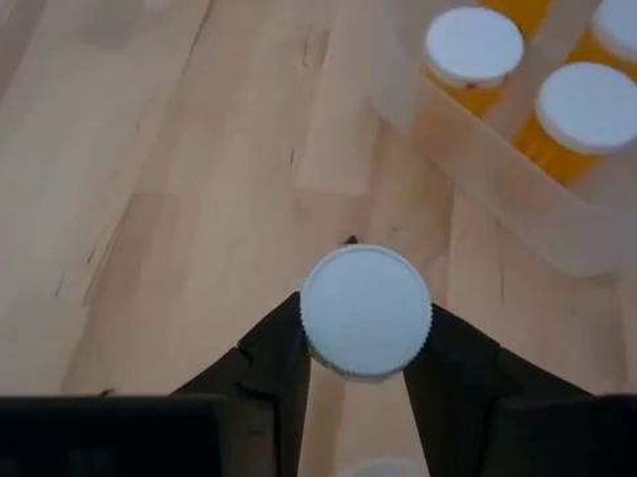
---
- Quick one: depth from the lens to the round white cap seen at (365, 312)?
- 9 centimetres
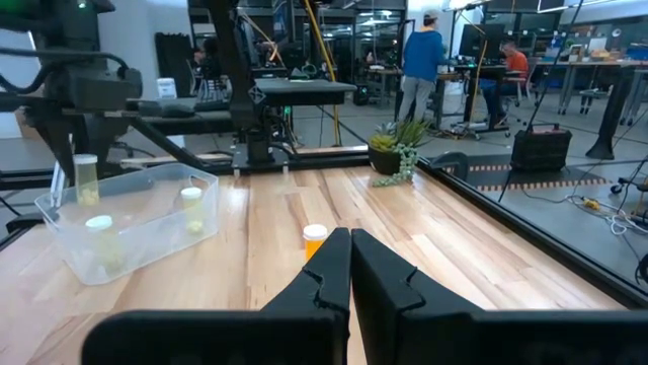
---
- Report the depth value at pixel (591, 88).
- 472 centimetres
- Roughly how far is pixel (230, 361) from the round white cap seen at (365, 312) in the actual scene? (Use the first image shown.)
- 3 centimetres
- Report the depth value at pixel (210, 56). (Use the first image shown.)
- 30 centimetres
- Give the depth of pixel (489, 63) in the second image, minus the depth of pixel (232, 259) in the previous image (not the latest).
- 383 centimetres
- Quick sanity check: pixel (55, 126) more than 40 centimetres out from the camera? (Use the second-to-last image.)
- no
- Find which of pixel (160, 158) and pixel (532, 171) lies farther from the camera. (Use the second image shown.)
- pixel (532, 171)
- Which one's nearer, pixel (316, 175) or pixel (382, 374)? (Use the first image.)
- pixel (382, 374)
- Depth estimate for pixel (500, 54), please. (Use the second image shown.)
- 407 centimetres
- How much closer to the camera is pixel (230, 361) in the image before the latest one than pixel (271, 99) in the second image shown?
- 108 centimetres
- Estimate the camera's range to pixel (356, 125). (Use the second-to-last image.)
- 28 centimetres
